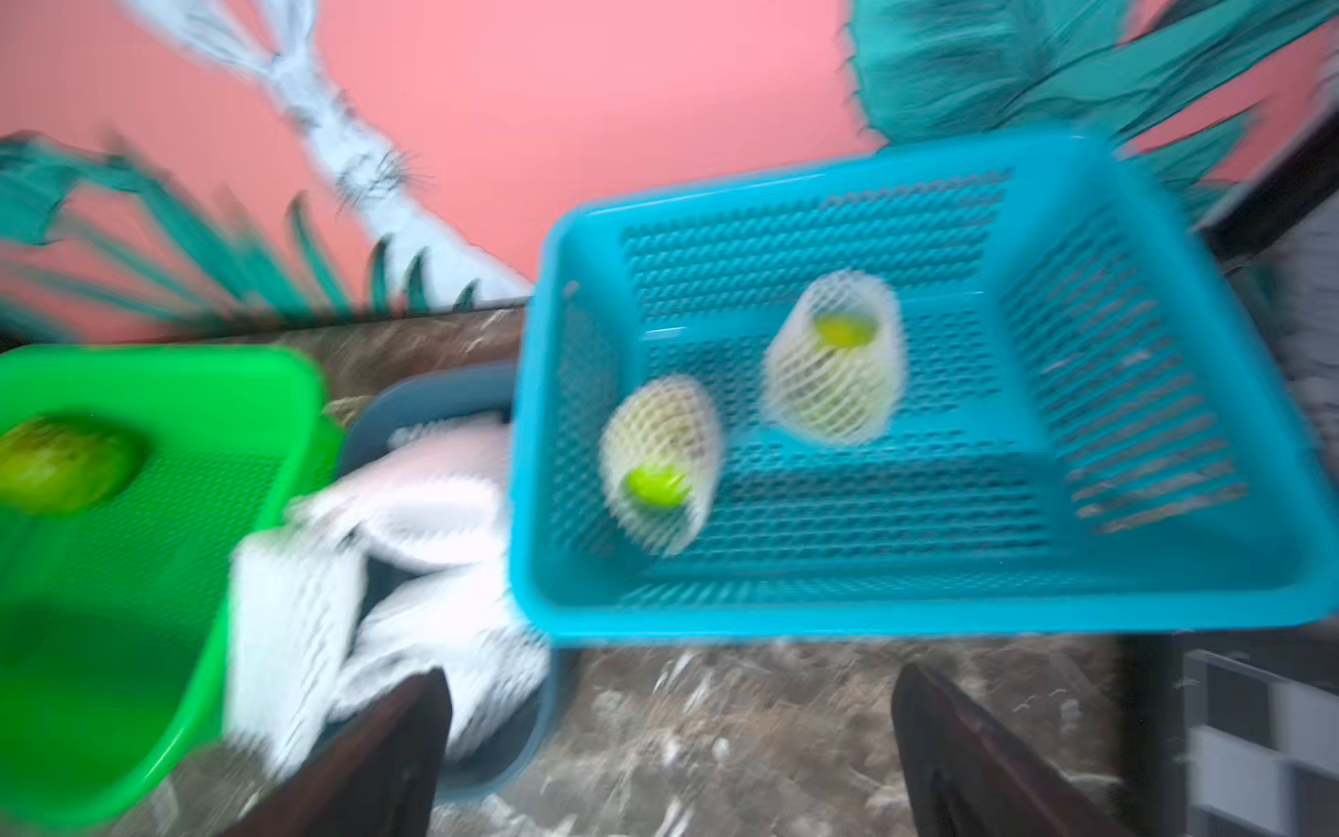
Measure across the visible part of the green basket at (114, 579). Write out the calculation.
Actual span ≈ 26.7 cm
Edge pixels: (171, 347), (171, 769)
Span in the image = 769 − 347 = 422 px
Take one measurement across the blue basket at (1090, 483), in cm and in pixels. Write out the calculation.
Actual span ≈ 25.7 cm
Edge pixels: (916, 147), (927, 633)
Span in the image = √((927 − 916)² + (633 − 147)²) = 486 px
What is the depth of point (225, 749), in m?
0.324
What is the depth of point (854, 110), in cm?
30.7
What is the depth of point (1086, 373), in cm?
28.8
